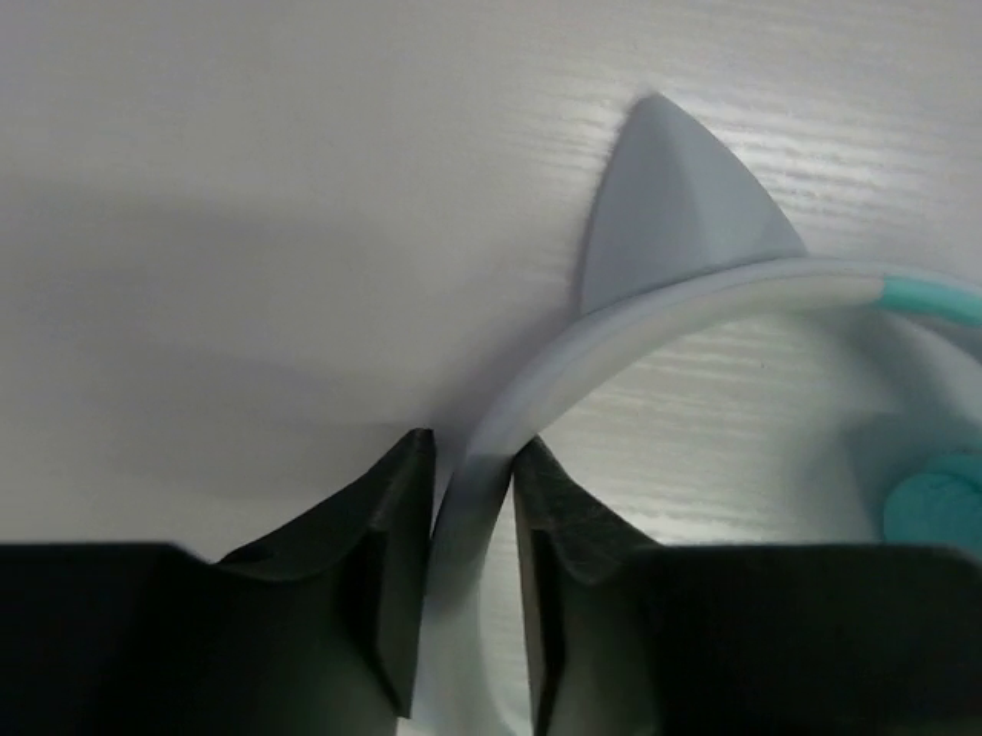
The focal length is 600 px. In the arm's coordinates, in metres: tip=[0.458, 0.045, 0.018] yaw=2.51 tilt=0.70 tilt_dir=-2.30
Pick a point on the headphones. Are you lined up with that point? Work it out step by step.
Headphones: at (694, 249)
Going straight down, the gripper lands at: (471, 441)
Offset right in the picture ≈ 0.048 m
Offset up in the picture ≈ 0.046 m
Picture right, in the arm's axes = (cos(yaw), sin(yaw)) = (cos(2.51), sin(2.51)) = (-0.807, 0.590)
Picture up, in the arm's axes = (-sin(yaw), cos(yaw)) = (-0.590, -0.807)
Move = offset right × picture right + offset up × picture up = 0.048 × (-0.807, 0.590) + 0.046 × (-0.590, -0.807) = (-0.066, -0.009) m
Goal = tip + move = (0.458, 0.045) + (-0.066, -0.009) = (0.392, 0.036) m
Length of the move = √((-0.066)² + (-0.009)²) = 0.067 m
Lined up (within 0.02 m)? 0.067 ≥ 0.02, so no
